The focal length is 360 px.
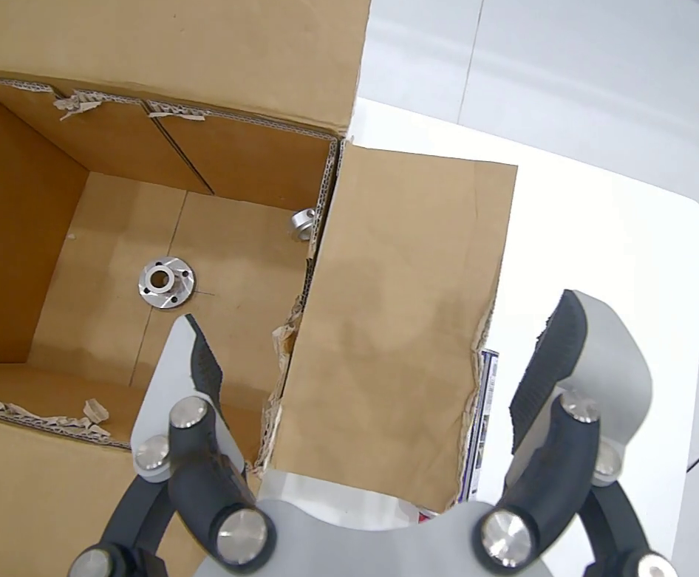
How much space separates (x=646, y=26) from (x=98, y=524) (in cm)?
206.8

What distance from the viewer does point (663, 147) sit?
3.619 feet

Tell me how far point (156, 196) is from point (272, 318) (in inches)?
7.54

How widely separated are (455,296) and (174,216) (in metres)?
0.335

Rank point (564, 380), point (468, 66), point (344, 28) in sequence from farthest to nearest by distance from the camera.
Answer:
point (468, 66) → point (344, 28) → point (564, 380)

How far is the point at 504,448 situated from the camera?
37.7 centimetres

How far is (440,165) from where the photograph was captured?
243 mm

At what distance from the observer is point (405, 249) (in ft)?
0.784

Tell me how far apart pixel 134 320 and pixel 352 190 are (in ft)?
0.946

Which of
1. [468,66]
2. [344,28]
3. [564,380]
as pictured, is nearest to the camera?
[564,380]

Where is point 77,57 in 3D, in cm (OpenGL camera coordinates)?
(-19.4, 16.3, -25.6)

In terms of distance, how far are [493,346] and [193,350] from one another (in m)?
0.362

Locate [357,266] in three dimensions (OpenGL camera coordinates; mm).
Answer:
(5, 13, -243)

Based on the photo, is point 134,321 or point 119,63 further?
point 134,321

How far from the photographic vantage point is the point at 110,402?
313 millimetres

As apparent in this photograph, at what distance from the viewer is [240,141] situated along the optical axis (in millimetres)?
294

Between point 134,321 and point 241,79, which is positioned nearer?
point 241,79

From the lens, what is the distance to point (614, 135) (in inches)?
43.29

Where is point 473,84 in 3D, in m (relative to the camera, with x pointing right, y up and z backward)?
(0.408, 0.675, -1.122)

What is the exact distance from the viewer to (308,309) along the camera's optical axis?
0.244 metres

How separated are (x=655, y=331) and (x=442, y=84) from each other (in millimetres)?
1025

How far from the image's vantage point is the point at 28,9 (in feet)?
0.827
